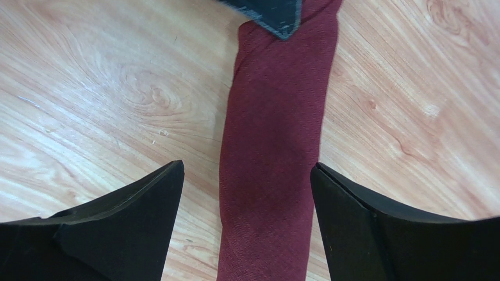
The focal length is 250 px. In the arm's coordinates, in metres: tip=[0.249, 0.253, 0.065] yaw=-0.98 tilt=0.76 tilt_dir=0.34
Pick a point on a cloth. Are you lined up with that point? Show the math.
Cloth: at (270, 152)
Where the gripper would land, going straight down: (241, 163)
Error right in the image ≈ 0.018 m
Error up in the image ≈ 0.006 m
Image right, in the arm's axes = (cos(yaw), sin(yaw)) = (cos(-0.98), sin(-0.98)) = (0.557, -0.830)
Image up, in the arm's axes = (-sin(yaw), cos(yaw)) = (0.830, 0.557)
Move = error right · image right + error up · image up = 0.018 · (0.557, -0.830) + 0.006 · (0.830, 0.557) = (0.015, -0.012) m
Goal = tip + move = (0.249, 0.253) + (0.015, -0.012) = (0.264, 0.241) m
Length of the move = √(0.015² + (-0.012)²) = 0.019 m
Lined up (within 0.02 m)? 0.019 < 0.02, so yes
